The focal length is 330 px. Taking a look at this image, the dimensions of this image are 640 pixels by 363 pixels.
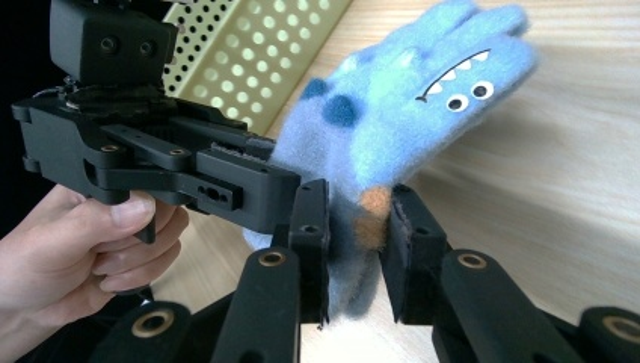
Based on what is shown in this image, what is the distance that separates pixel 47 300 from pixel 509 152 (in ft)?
0.806

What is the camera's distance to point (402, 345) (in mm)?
148

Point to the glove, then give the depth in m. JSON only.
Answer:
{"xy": [408, 106], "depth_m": 0.094}

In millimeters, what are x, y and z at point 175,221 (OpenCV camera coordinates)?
(-90, 25, 206)

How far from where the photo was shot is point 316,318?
7.5cm

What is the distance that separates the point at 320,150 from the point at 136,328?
0.072 metres

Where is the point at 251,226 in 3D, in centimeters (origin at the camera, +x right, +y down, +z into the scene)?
(-2.6, 1.7, 12.8)

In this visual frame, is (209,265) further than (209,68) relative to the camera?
Yes

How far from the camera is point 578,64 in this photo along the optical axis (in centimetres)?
14.6

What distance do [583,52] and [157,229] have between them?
0.233 m

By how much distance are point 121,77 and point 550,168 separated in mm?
214

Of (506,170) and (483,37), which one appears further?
(506,170)

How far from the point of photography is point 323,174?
104 mm

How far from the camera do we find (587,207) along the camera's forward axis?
0.406ft

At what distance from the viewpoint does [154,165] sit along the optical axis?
0.437 ft

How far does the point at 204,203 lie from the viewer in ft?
0.431

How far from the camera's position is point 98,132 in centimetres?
13.6

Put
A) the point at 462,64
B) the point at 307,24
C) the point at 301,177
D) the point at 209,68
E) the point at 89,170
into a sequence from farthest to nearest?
the point at 307,24, the point at 209,68, the point at 89,170, the point at 301,177, the point at 462,64
